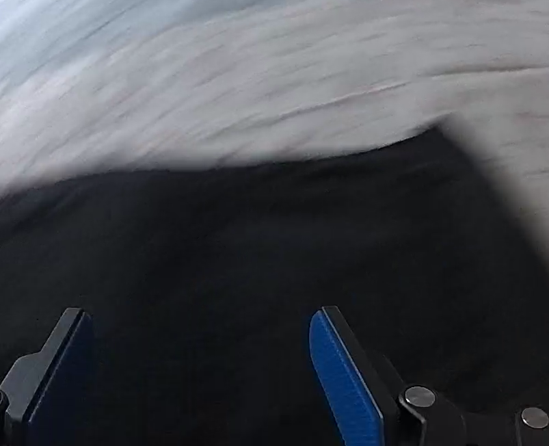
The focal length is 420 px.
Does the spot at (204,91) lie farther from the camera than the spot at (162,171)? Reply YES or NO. YES
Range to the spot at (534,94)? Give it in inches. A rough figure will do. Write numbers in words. Twelve inches
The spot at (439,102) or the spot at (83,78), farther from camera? The spot at (83,78)
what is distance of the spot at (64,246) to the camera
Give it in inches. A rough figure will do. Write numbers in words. Nine inches
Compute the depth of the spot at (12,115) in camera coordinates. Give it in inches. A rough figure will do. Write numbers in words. Fifteen inches
